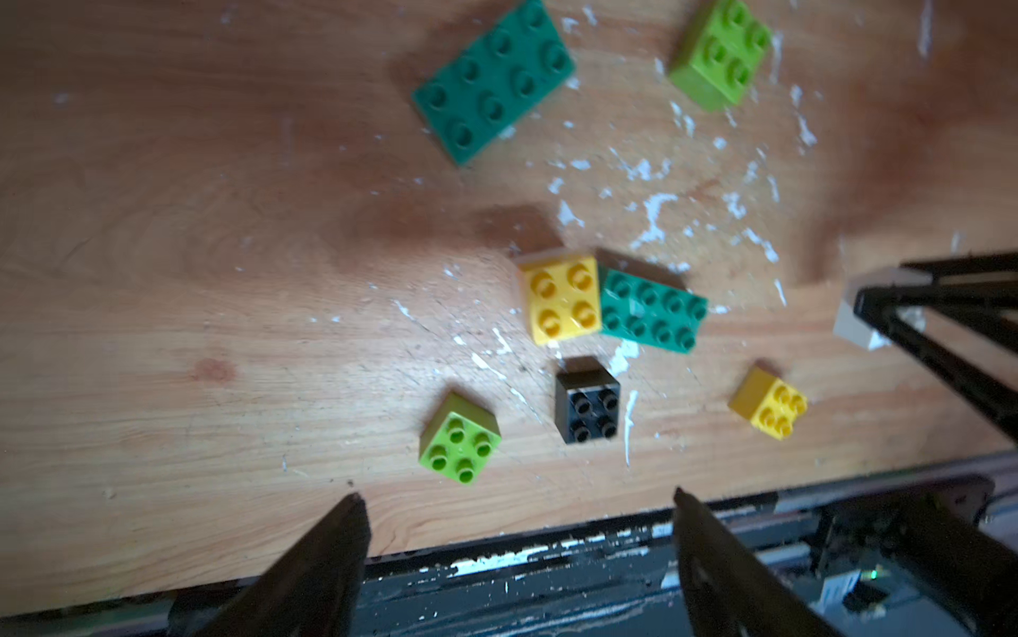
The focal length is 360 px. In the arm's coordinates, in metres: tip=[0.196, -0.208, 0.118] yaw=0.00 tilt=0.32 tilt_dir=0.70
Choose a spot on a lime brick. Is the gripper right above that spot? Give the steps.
Lime brick: at (459, 439)
Going straight down, the gripper lands at: (466, 356)
Offset right in the image ~ -0.008 m
Offset up in the image ~ -0.032 m
Image right, in the arm's axes = (cos(yaw), sin(yaw)) = (cos(0.00), sin(0.00)) = (1.000, 0.000)
Image up, in the arm's axes = (-sin(yaw), cos(yaw)) = (0.000, 1.000)
Move = offset right * image right + offset up * image up = -0.008 * (1.000, 0.000) + (-0.032) * (0.000, 1.000) = (-0.008, -0.032) m
Goal = tip + move = (0.196, -0.208) + (-0.008, -0.032) = (0.188, -0.240) m
Length of the move = sqrt((-0.008)**2 + (-0.032)**2) = 0.033 m
Lined up (within 0.02 m)? 0.033 >= 0.02, so no
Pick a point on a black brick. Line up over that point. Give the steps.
Black brick: at (587, 399)
Going straight down, the gripper lands at: (466, 356)
Offset right in the image ~ 0.061 m
Offset up in the image ~ -0.020 m
Image right, in the arm's axes = (cos(yaw), sin(yaw)) = (cos(0.00), sin(0.00)) = (1.000, 0.000)
Image up, in the arm's axes = (-sin(yaw), cos(yaw)) = (0.000, 1.000)
Move = offset right * image right + offset up * image up = 0.061 * (1.000, 0.000) + (-0.020) * (0.000, 1.000) = (0.061, -0.020) m
Goal = tip + move = (0.196, -0.208) + (0.061, -0.020) = (0.257, -0.228) m
Length of the move = sqrt(0.061**2 + (-0.020)**2) = 0.064 m
Lined up already (within 0.02 m)? 0.064 >= 0.02, so no
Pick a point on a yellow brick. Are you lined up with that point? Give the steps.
Yellow brick: at (558, 297)
Going straight down, the gripper lands at: (466, 356)
Offset right in the image ~ 0.035 m
Offset up in the image ~ 0.039 m
Image right, in the arm's axes = (cos(yaw), sin(yaw)) = (cos(0.00), sin(0.00)) = (1.000, 0.000)
Image up, in the arm's axes = (-sin(yaw), cos(yaw)) = (0.000, 1.000)
Move = offset right * image right + offset up * image up = 0.035 * (1.000, 0.000) + 0.039 * (0.000, 1.000) = (0.035, 0.039) m
Goal = tip + move = (0.196, -0.208) + (0.035, 0.039) = (0.231, -0.169) m
Length of the move = sqrt(0.035**2 + 0.039**2) = 0.052 m
Lined up (within 0.02 m)? 0.052 >= 0.02, so no
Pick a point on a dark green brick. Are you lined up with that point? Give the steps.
Dark green brick: at (652, 318)
Going straight down, the gripper lands at: (466, 356)
Offset right in the image ~ 0.097 m
Offset up in the image ~ 0.020 m
Image right, in the arm's axes = (cos(yaw), sin(yaw)) = (cos(0.00), sin(0.00)) = (1.000, 0.000)
Image up, in the arm's axes = (-sin(yaw), cos(yaw)) = (0.000, 1.000)
Move = offset right * image right + offset up * image up = 0.097 * (1.000, 0.000) + 0.020 * (0.000, 1.000) = (0.097, 0.020) m
Goal = tip + move = (0.196, -0.208) + (0.097, 0.020) = (0.293, -0.188) m
Length of the move = sqrt(0.097**2 + 0.020**2) = 0.099 m
Lined up (within 0.02 m)? 0.099 >= 0.02, so no
